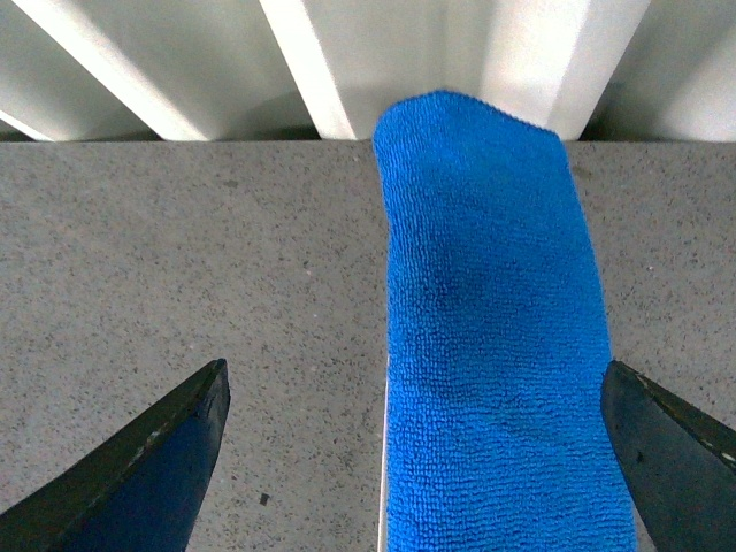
In the real scene, point (534, 47) and point (60, 120) are separated by 40.8 centimetres, point to point.
In the real scene, point (181, 293) and point (54, 161) are separated by 20.1 centimetres, point to point.
In the real scene, point (6, 317) and point (385, 89) are separated by 36.9 centimetres, point to point.
Between point (54, 161) and point (189, 48), the more distant from the lens is point (54, 161).
Of point (534, 47) and point (6, 317), the camera is closer to point (534, 47).
The camera's distance to point (60, 120) comes out to 41.7 centimetres.
In camera coordinates, point (385, 89) has a depth of 34.5 centimetres.
